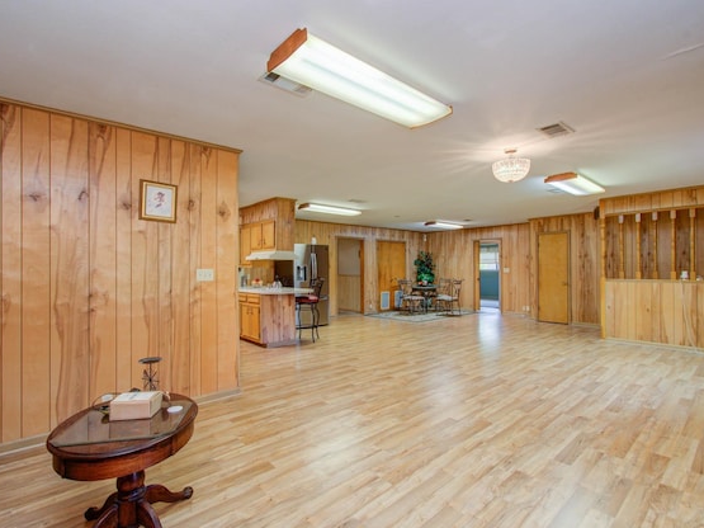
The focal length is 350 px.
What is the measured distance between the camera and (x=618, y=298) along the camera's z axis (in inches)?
244

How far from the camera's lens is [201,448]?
8.29 ft

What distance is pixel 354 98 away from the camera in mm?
2270

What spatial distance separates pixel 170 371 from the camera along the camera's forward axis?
3.22 metres

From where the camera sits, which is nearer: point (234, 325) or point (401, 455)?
point (401, 455)

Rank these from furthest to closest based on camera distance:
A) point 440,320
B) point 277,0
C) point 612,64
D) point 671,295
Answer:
point 440,320, point 671,295, point 612,64, point 277,0

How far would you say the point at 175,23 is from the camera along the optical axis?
177 cm

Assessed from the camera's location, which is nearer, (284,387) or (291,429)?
(291,429)

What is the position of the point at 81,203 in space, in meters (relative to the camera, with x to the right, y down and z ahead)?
(-2.18, -0.49, 2.84)

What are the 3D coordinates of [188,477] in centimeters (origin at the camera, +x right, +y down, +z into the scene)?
(-101, 132, 217)

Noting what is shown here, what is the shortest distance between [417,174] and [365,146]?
131cm

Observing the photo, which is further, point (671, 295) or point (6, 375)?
point (671, 295)

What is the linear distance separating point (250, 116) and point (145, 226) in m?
1.36

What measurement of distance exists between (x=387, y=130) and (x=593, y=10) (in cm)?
168

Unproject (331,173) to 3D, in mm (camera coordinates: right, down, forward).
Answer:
(-265, -1183, 4590)

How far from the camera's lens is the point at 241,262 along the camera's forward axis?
24.2ft

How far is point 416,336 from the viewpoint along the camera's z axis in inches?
259

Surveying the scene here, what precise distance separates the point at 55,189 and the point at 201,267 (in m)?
1.25

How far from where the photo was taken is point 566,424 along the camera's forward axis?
288 centimetres

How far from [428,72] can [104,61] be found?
197 cm

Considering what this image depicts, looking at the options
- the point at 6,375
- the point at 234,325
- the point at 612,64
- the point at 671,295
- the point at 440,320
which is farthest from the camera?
the point at 440,320

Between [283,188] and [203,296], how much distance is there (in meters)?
2.50

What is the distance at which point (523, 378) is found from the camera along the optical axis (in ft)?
13.3
